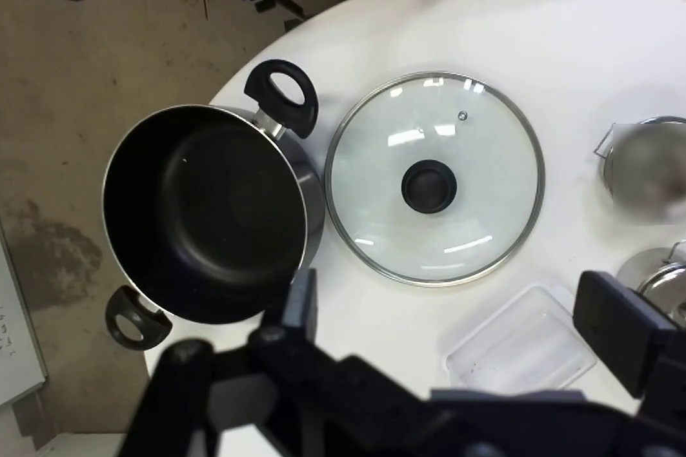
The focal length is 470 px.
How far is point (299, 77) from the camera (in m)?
0.442
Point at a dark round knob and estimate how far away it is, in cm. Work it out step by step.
Location: (428, 182)
Opposite edges: (401, 186), (456, 186)
Size in pixels = 456 − 401 = 55 px
Real size ≈ 5.9 cm
Distance = focal length × real size ÷ size in pixels = 470 × 5.9 ÷ 55 = 50.4 cm
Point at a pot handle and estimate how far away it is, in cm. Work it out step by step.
Location: (150, 321)
Opposite edges: (108, 301), (158, 343)
Size in pixels = √((158 − 108)² + (343 − 301)²) = 65 px
Real size ≈ 7.8 cm
Distance = focal length × real size ÷ size in pixels = 470 × 7.8 ÷ 65 = 56.4 cm
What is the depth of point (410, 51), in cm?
53.1
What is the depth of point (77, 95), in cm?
142.9
